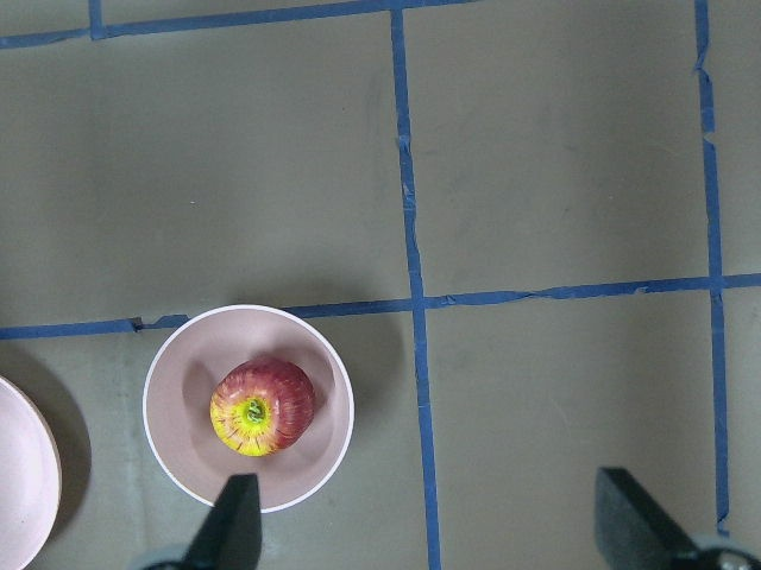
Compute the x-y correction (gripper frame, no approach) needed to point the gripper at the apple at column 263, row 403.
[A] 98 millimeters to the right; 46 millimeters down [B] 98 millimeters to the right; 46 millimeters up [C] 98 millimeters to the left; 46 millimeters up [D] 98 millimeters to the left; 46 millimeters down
[D]
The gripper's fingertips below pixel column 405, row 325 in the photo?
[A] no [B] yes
[B]
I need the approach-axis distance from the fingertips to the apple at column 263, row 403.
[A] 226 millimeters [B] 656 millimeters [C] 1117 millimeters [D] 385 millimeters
[A]
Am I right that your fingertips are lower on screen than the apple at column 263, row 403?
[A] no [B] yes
[B]
